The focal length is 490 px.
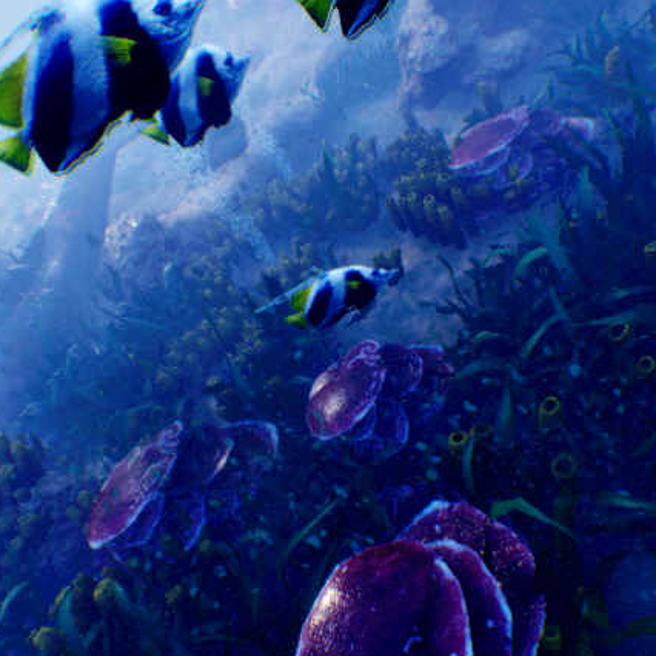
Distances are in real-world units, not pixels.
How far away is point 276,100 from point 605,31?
803 centimetres

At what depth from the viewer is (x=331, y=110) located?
11.1 metres

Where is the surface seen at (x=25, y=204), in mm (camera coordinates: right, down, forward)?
(-14401, -5822, 23706)

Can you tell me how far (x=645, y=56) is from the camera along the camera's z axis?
21.0 ft

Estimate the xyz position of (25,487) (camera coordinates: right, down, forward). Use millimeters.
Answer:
(-3223, 1709, 5137)

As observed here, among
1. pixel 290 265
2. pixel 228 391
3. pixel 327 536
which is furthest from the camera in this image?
pixel 290 265

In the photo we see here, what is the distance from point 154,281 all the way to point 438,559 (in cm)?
753

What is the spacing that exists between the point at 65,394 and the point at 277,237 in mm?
4255

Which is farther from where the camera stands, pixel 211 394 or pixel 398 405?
pixel 211 394

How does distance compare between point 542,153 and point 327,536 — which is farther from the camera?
point 542,153

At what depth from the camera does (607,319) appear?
352 centimetres

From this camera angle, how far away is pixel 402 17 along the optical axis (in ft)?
32.9

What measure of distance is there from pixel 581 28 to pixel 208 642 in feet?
31.2

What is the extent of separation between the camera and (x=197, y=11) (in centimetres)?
170

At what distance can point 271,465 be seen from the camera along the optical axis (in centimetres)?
467

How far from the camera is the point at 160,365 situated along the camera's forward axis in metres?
6.90

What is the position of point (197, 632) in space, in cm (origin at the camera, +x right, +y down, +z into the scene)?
(-79, 185, 289)

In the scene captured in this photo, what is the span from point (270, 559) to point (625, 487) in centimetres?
265

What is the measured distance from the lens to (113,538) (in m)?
4.02

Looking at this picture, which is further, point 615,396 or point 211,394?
point 211,394

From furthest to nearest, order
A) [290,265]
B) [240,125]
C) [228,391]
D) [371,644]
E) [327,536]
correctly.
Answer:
[240,125]
[290,265]
[228,391]
[327,536]
[371,644]

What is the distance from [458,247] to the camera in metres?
5.82

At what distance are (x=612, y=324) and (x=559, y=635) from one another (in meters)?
2.09
